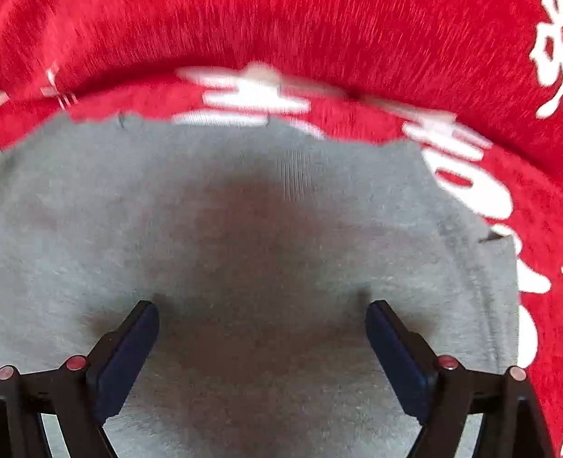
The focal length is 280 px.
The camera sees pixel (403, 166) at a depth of 19.6 centimetres.
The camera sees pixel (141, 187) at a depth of 17.4 centimetres.
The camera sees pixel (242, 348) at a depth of 12.9 centimetres.
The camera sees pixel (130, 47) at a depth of 18.8 centimetres.
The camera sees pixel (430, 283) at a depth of 15.6 centimetres.
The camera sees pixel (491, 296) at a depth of 15.4 centimetres.
